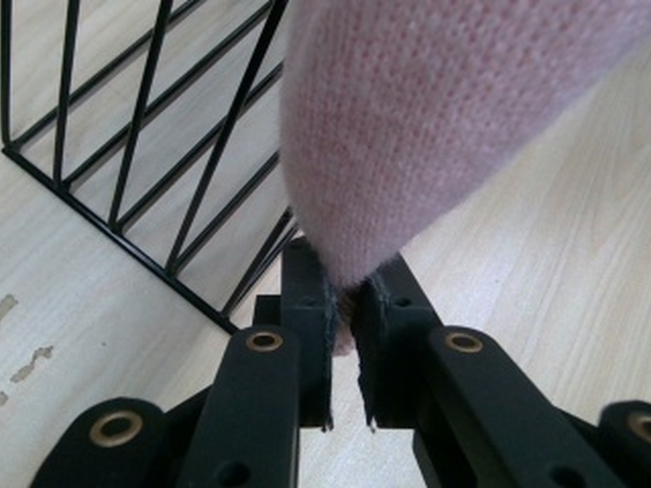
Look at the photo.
What's the distance between the surface at (497, 328) and the surface at (200, 135) in centimetres? Answer in JSON.
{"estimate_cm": 18.0}
From this vantage point, how far off is the surface at (505, 346) in centimetres? Answer in JSON.
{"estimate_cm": 22.6}
Find the distance between the surface at (283, 192) and the camera. I need it in centimetres. Answer in JSON.
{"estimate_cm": 22.3}
How far from the camera would you say the surface at (200, 135) is in centimetres? Answer in JSON.
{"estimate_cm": 22.3}
Can you tell how far the surface at (497, 328) is from the camera in centimetres? Answer in JSON.
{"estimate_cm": 22.8}
depth check: the surface at (171, 179) beyond the surface at (617, 74)? Answer in JSON.
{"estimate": false}
What's the z-distance of the surface at (232, 247) from the camera in centimetres? Answer in JSON.
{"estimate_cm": 20.8}
